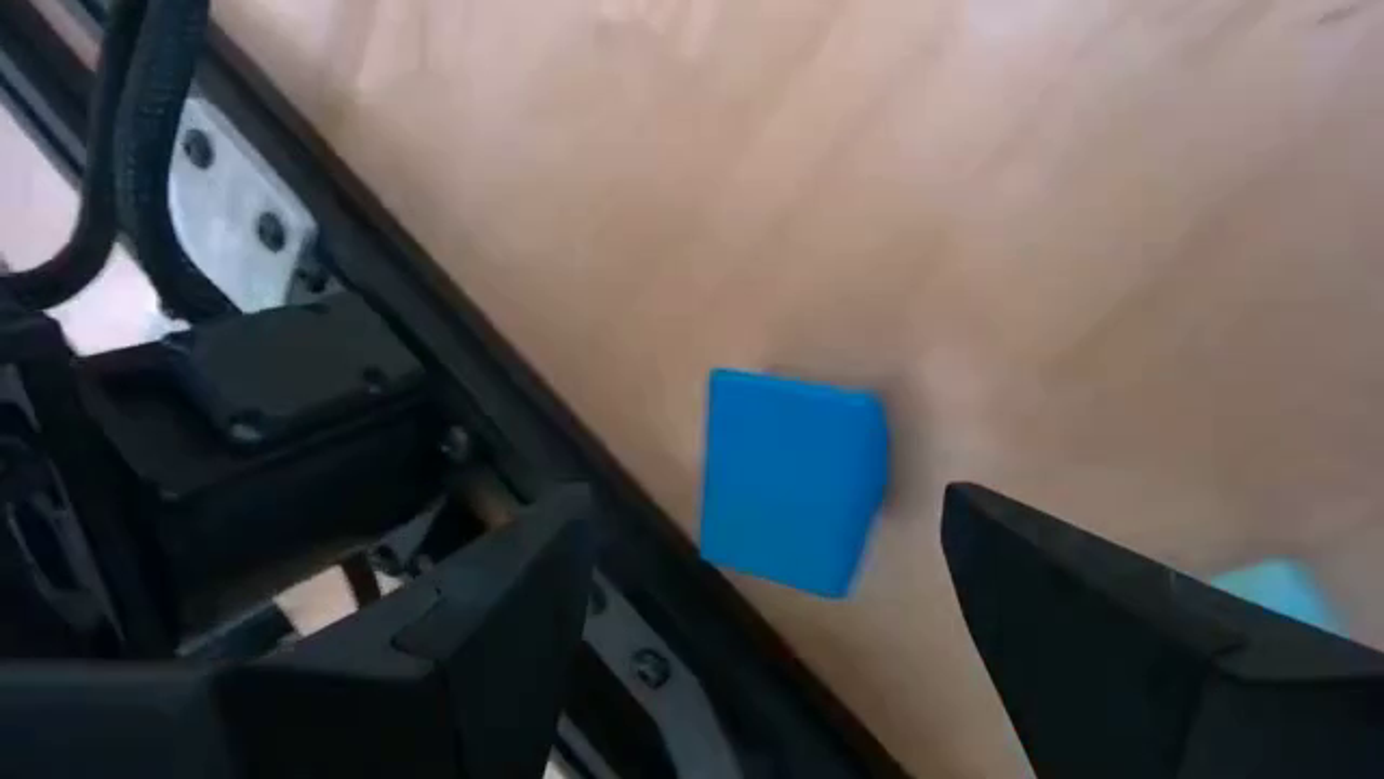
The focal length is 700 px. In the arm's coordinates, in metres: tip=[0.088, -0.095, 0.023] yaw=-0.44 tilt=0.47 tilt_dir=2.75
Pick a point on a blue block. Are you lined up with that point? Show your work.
Blue block: pixel (794, 477)
Going straight down, the gripper lands at: (803, 466)
Offset right in the picture ~ -0.001 m
Offset up in the picture ~ -0.002 m
Picture right, in the arm's axes = (cos(yaw), sin(yaw)) = (cos(-0.44), sin(-0.44)) = (0.905, -0.426)
Picture up, in the arm's axes = (-sin(yaw), cos(yaw)) = (0.426, 0.905)
Move = offset right * picture right + offset up * picture up = -0.001 * (0.905, -0.426) + (-0.002) * (0.426, 0.905) = (-0.002, -0.001) m
Goal = tip + move = (0.088, -0.095) + (-0.002, -0.001) = (0.086, -0.096) m
Length of the move = sqrt((-0.002)**2 + (-0.001)**2) = 0.002 m
Lined up (within 0.02 m)? 0.002 < 0.02, so yes
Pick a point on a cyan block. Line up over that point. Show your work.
Cyan block: pixel (1276, 589)
Going straight down, the gripper lands at: (803, 466)
Offset right in the picture ~ 0.074 m
Offset up in the picture ~ -0.008 m
Picture right, in the arm's axes = (cos(yaw), sin(yaw)) = (cos(-0.44), sin(-0.44)) = (0.905, -0.426)
Picture up, in the arm's axes = (-sin(yaw), cos(yaw)) = (0.426, 0.905)
Move = offset right * picture right + offset up * picture up = 0.074 * (0.905, -0.426) + (-0.008) * (0.426, 0.905) = (0.064, -0.039) m
Goal = tip + move = (0.088, -0.095) + (0.064, -0.039) = (0.152, -0.134) m
Length of the move = sqrt(0.064**2 + (-0.039)**2) = 0.075 m
Lined up to begin with (within 0.02 m)? 0.075 >= 0.02, so no
